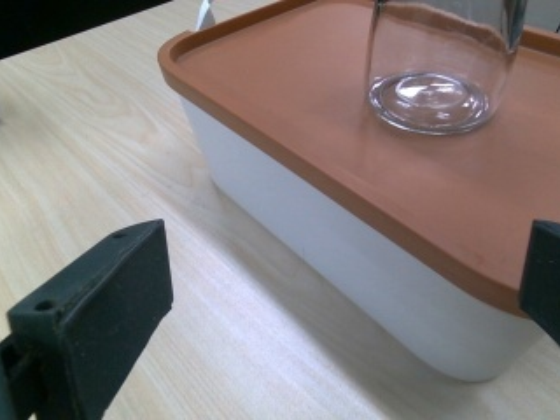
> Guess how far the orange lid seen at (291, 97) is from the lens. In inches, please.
8.1 in
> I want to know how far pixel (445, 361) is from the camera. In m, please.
0.171 m
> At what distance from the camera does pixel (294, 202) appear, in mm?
197 mm
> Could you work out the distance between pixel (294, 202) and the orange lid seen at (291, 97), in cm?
5.7 cm
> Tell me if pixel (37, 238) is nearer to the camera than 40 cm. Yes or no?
Yes
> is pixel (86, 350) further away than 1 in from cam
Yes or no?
Yes
